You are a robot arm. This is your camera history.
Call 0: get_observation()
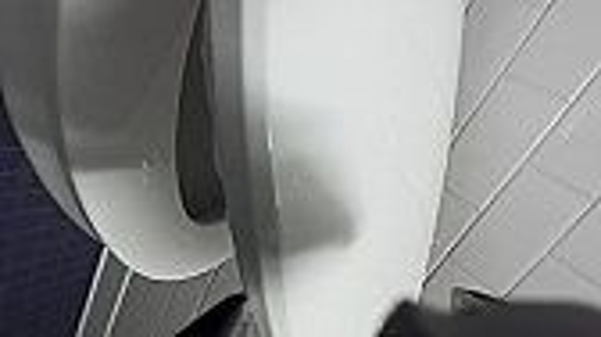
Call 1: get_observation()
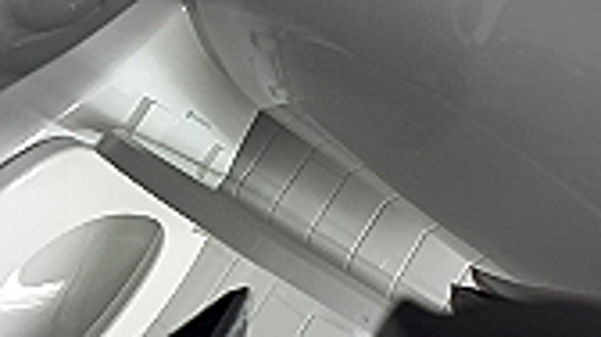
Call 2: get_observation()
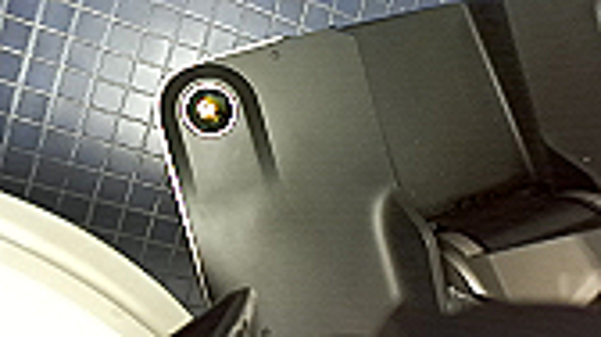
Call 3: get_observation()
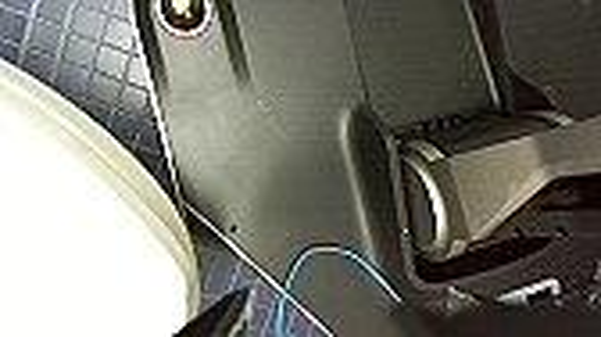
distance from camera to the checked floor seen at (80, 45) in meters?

~0.563m.

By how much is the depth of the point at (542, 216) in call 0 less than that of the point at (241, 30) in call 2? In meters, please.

0.241m.

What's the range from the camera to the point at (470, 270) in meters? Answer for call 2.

~0.289m.

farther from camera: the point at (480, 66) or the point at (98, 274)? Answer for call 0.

The point at (98, 274).

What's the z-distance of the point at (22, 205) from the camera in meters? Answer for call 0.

~0.639m.

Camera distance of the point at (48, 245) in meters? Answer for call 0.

~0.733m.

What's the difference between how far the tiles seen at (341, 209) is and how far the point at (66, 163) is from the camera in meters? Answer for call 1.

~0.373m.

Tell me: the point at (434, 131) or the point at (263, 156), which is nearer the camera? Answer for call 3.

The point at (263, 156).

